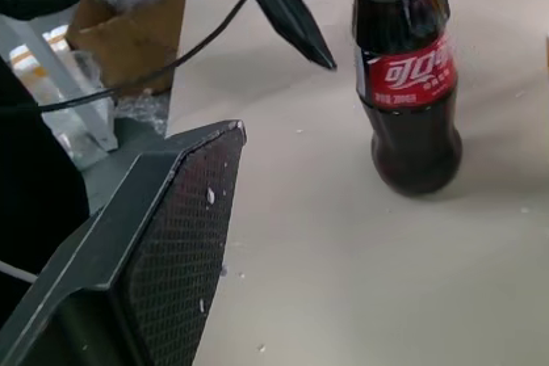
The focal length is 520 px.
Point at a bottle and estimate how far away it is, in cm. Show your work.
Location: (407, 79)
Edges: (356, 42), (445, 35)
Size in the image = sqrt((445 - 356)**2 + (42 - 35)**2) = 89 px
Real size ~ 4.4 cm
Distance from the camera = focal length * real size / size in the image = 520 * 4.4 / 89 = 25.7 cm
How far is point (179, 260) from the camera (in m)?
0.070
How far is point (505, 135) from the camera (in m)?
0.335
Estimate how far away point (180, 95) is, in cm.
44.2
